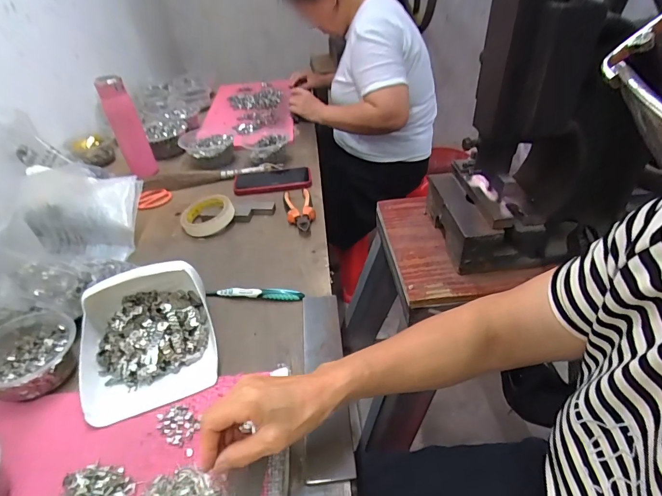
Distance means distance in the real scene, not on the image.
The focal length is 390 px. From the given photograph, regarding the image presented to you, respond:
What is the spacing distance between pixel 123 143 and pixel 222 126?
292 millimetres

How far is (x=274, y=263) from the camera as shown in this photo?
0.631 m

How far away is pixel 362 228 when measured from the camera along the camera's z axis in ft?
4.275

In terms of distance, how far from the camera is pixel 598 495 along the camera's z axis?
283 mm

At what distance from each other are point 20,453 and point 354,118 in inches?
35.99

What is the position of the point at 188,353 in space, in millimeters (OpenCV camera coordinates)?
(-179, 133, 487)

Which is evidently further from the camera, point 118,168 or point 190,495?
point 118,168

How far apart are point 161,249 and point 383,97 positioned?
26.41 inches

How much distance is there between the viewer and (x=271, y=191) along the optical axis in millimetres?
816

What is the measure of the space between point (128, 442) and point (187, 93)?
118.6 centimetres

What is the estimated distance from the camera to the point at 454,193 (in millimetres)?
691

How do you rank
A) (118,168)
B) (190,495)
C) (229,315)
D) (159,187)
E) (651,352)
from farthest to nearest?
(118,168) > (159,187) > (229,315) > (190,495) > (651,352)

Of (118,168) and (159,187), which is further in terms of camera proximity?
(118,168)

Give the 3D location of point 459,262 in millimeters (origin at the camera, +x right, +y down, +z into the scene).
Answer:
(206, 24, 622)

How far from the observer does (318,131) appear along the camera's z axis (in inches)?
45.80

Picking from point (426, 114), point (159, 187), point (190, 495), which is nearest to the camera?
point (190, 495)

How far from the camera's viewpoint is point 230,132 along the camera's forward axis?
1.091 m

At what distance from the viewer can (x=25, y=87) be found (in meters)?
0.909

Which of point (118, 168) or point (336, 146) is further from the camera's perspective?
point (336, 146)

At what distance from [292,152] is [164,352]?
24.17 inches

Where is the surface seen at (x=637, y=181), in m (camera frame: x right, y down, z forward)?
(0.489, -0.106, 0.619)

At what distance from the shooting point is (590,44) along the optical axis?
0.453m

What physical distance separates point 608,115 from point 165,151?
35.52 inches
